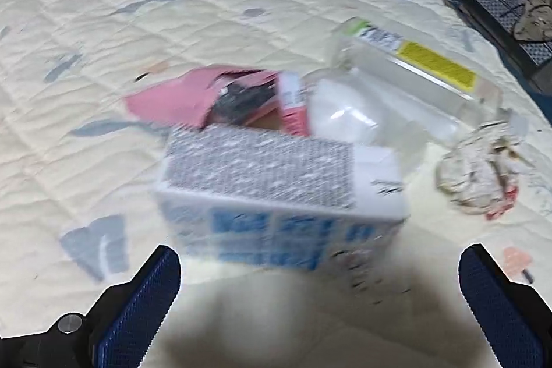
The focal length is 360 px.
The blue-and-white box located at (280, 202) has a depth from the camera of 13.9 centimeters.
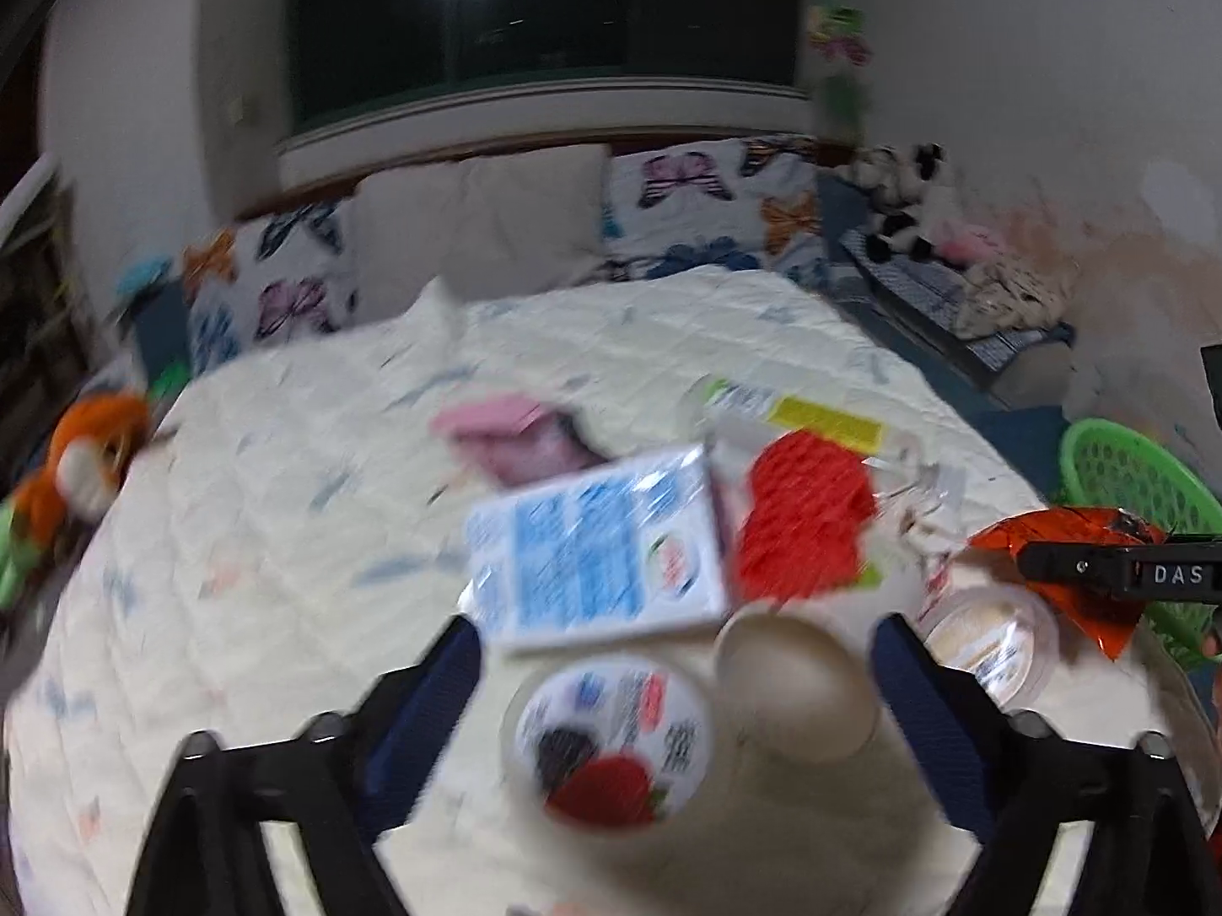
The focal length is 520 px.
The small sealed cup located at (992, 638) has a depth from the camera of 19.1 centimeters.
